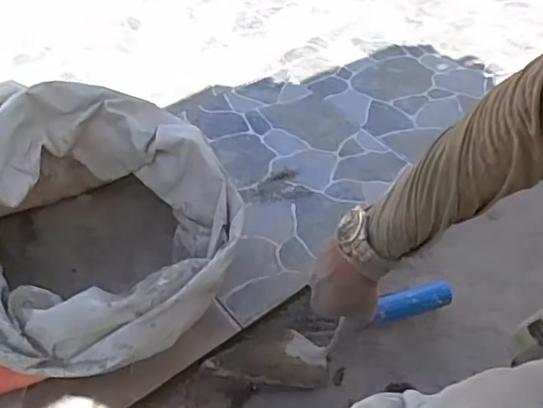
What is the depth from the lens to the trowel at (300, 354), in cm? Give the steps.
Edge pixels: (203, 362), (449, 304)
Actual size parallel to the image plane ≈ 31.3 cm
Apparent size = √((449 − 203)² + (362 − 304)²) = 253 px
Focal length ≈ 570 px
Distance from the camera = focal length × actual size / apparent size = 570 × 31.3 / 253 = 70.5 cm
